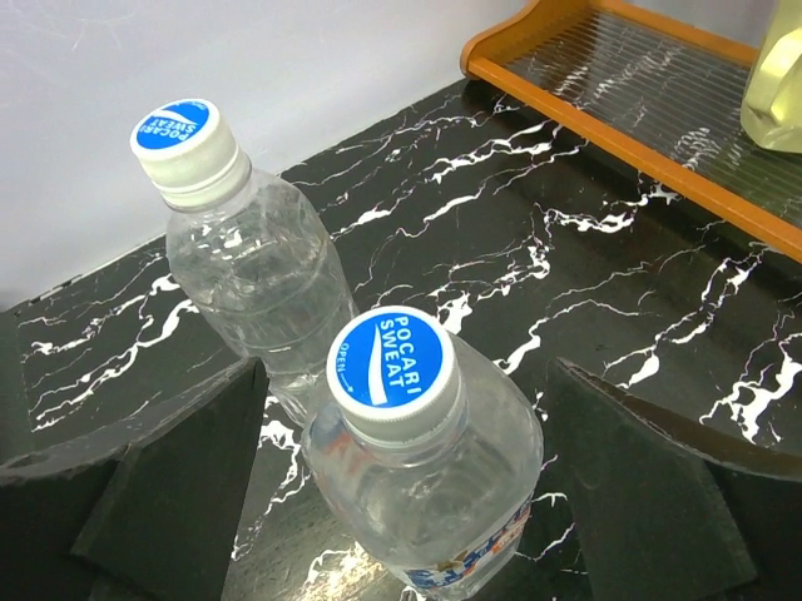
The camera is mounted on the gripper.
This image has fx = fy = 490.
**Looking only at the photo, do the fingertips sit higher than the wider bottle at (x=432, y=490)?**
yes

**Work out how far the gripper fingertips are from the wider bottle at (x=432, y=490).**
roughly 3.9 centimeters

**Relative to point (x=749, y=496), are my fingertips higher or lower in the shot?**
higher

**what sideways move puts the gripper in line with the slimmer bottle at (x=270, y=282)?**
5.0 centimeters to the left

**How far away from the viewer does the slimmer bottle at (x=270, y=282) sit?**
roughly 18.7 centimeters

